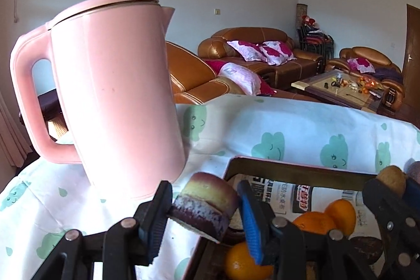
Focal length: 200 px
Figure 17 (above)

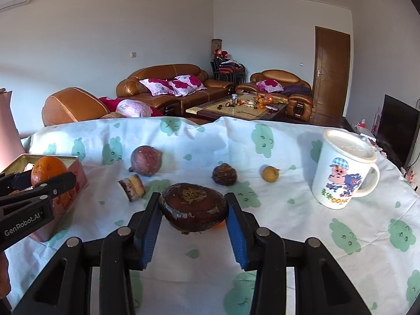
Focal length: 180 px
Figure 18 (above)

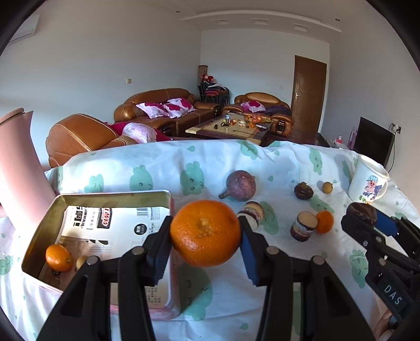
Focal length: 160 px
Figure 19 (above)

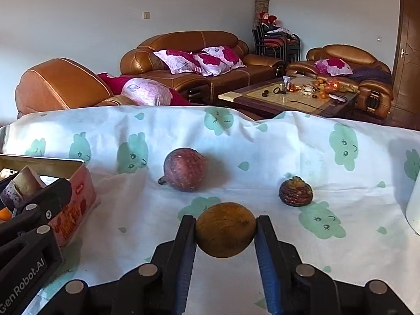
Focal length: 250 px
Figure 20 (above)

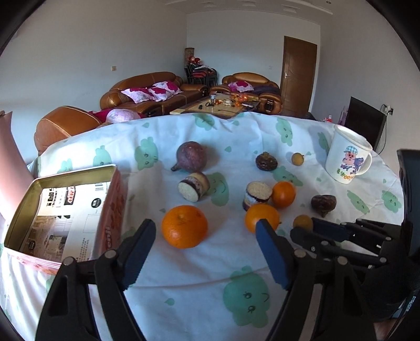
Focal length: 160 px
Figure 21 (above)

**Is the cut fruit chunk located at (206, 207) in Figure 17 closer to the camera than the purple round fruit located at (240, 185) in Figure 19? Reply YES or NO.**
YES

